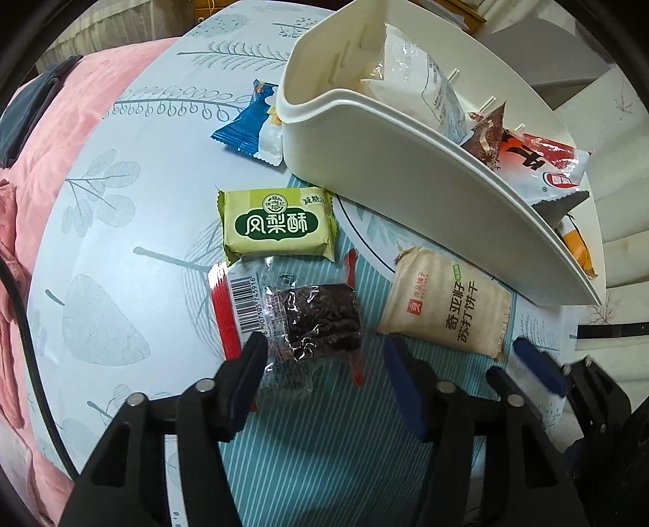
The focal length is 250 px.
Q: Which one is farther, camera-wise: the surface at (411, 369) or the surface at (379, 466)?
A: the surface at (379, 466)
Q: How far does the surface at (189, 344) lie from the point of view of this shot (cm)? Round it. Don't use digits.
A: thirteen centimetres
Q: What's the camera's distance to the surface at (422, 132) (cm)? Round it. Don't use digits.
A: nine centimetres
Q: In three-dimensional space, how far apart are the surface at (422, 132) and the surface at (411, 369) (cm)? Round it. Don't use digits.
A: ten centimetres
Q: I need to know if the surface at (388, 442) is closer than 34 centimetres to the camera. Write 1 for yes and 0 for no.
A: 1
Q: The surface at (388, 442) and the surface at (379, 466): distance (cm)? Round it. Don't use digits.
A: two centimetres
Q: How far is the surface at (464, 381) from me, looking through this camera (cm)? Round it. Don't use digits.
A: seventeen centimetres
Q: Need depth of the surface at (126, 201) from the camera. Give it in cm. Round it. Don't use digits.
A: thirteen centimetres
